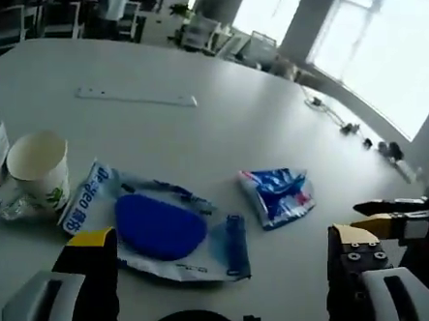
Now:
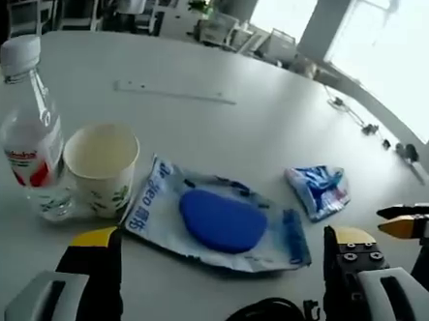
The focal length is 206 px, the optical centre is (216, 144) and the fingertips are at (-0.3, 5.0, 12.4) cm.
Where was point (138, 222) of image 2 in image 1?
[75, 224]
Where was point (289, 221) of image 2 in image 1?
[232, 229]
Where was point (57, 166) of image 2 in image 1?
[2, 169]
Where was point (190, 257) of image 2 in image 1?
[118, 261]
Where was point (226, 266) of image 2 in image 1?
[152, 272]
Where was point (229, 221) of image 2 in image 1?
[162, 227]
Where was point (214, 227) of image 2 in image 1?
[147, 232]
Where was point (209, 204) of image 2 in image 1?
[144, 209]
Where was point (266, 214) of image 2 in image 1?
[207, 220]
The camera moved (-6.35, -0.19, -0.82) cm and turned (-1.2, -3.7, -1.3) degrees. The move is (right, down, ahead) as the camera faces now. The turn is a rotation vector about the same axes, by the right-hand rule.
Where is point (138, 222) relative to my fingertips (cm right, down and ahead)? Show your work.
In image 1: (75, 224)
Lens distortion: too large to triangulate
Depth by eye ≈ 19.1 cm
Right of the camera ≈ -8.1 cm
Down from the camera ≈ 8.1 cm
Offset = (right, down, depth) - fingertips = (-8.1, 8.1, 19.1) - (-0.3, 5.0, 12.4) = (-7.8, 3.1, 6.7) cm
Would the fingertips close on that exact spot? no
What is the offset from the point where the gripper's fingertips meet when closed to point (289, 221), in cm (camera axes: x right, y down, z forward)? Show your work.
In image 1: (232, 229)
Lens distortion: too large to triangulate
Depth by eye ≈ 25.0 cm
Right of the camera ≈ 9.7 cm
Down from the camera ≈ 10.4 cm
Offset = (right, down, depth) - fingertips = (9.7, 10.4, 25.0) - (-0.3, 5.0, 12.4) = (10.0, 5.4, 12.6) cm
Would the fingertips close on that exact spot? no
